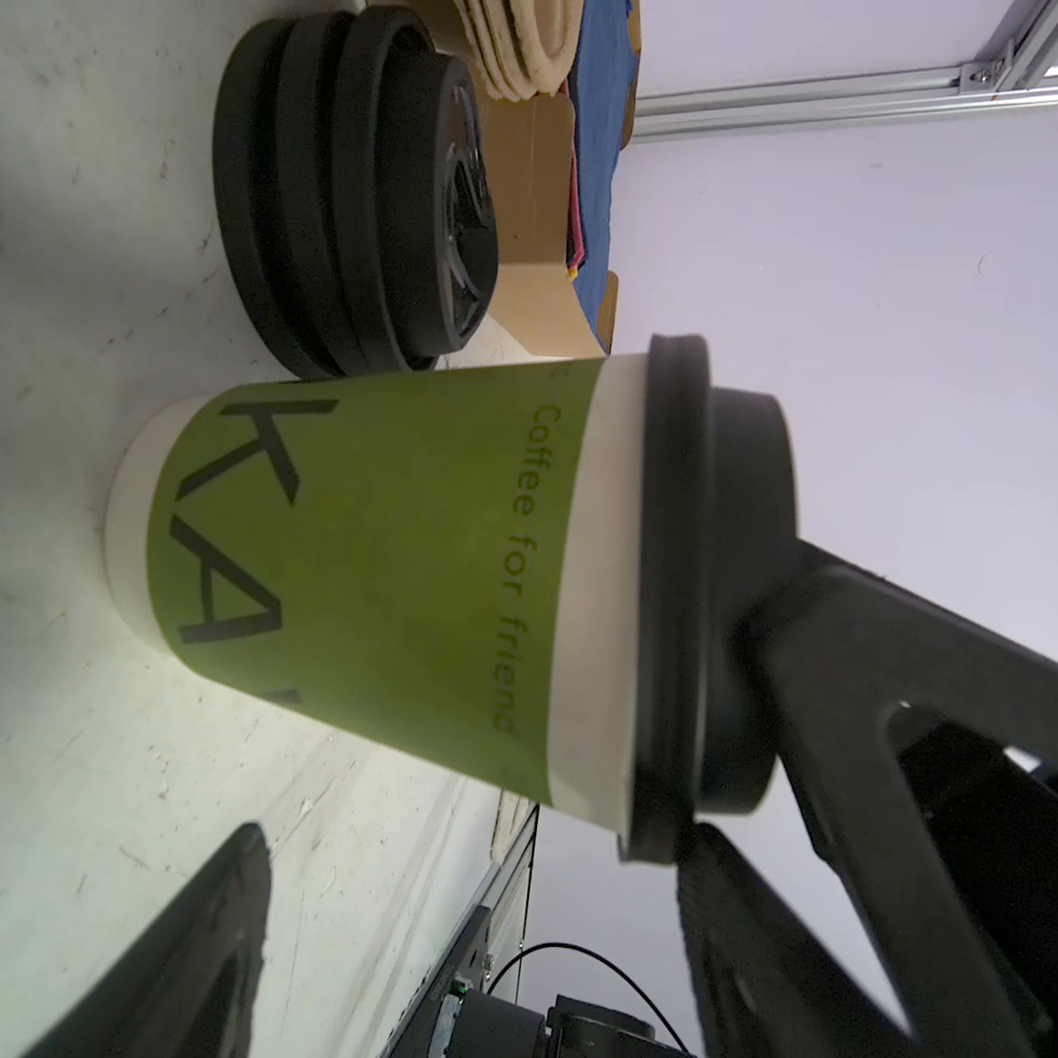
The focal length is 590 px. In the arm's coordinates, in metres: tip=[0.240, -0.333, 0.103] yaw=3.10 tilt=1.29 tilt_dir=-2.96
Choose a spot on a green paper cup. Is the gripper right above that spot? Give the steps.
Green paper cup: at (383, 588)
Where the gripper would land: (483, 857)
Offset right in the image ≈ 0.003 m
Offset up in the image ≈ 0.040 m
Image right, in the arm's axes = (cos(yaw), sin(yaw)) = (cos(3.10), sin(3.10)) = (-0.999, 0.042)
Image up, in the arm's axes = (-sin(yaw), cos(yaw)) = (-0.042, -0.999)
Move = offset right × image right + offset up × image up = 0.003 × (-0.999, 0.042) + 0.040 × (-0.042, -0.999) = (-0.005, -0.040) m
New position = tip + move = (0.240, -0.333) + (-0.005, -0.040) = (0.235, -0.373) m
Distance to move = √((-0.005)² + (-0.040)²) = 0.040 m
Lined up (within 0.02 m)? 0.040 ≥ 0.02, so no
